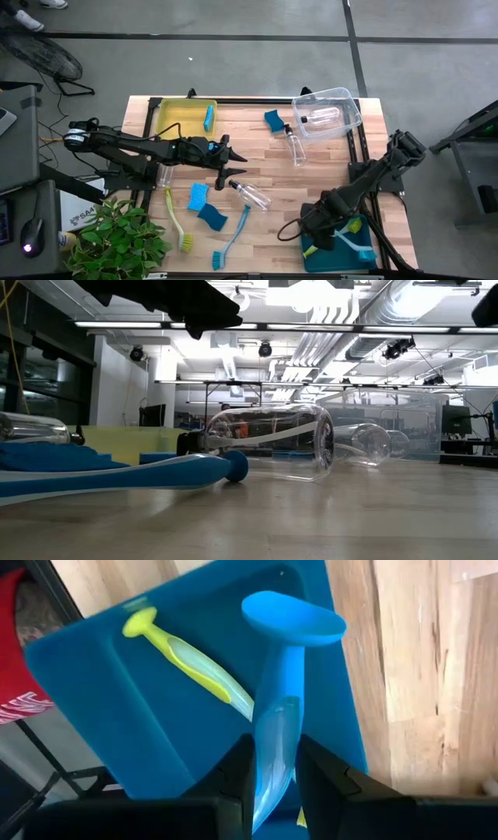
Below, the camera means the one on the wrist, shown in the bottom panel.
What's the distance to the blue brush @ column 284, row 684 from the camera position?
Close to 8.8cm.
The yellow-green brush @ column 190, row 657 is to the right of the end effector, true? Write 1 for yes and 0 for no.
0
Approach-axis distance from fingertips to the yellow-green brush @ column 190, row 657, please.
Something like 9.3cm.
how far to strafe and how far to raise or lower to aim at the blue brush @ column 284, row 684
Correction is 0.0cm right and 3.0cm up.
